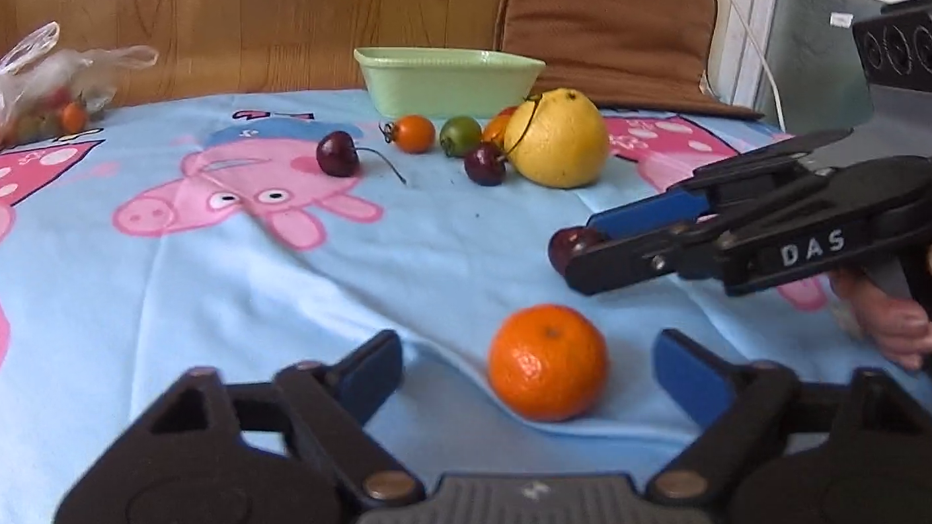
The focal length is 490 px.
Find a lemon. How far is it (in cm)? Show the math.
Pixel: (561, 149)
Opposite edges: (509, 158), (605, 124)
Size in pixels = √((605 - 509)² + (158 - 124)²) = 102 px
True size ≈ 6.3 cm
Depth = focal length × true size / size in pixels = 490 × 6.3 / 102 = 30.3 cm
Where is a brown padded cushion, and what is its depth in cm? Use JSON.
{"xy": [620, 23], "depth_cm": 68.3}
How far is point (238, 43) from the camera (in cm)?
50.0
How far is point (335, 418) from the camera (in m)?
0.07
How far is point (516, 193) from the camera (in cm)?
29.6
